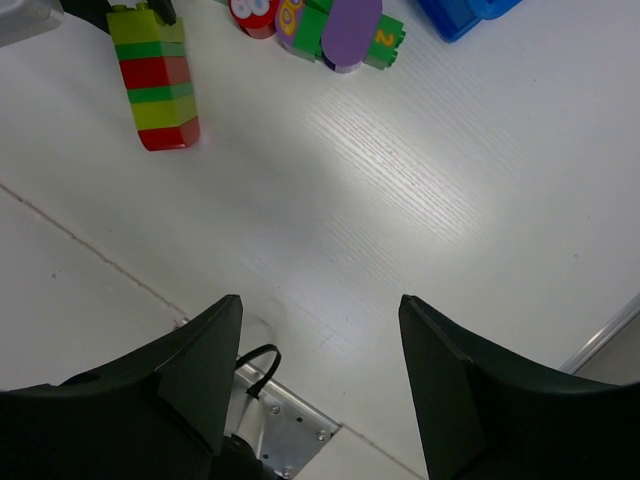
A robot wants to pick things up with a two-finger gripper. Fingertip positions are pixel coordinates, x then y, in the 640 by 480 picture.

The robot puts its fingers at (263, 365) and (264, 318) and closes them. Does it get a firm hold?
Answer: Yes

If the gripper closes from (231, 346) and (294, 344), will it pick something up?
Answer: Yes

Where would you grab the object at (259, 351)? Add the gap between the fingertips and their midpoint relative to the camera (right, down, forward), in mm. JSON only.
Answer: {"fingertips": [[261, 359], [265, 325]], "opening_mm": 36, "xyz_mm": [-61, 94, 380]}

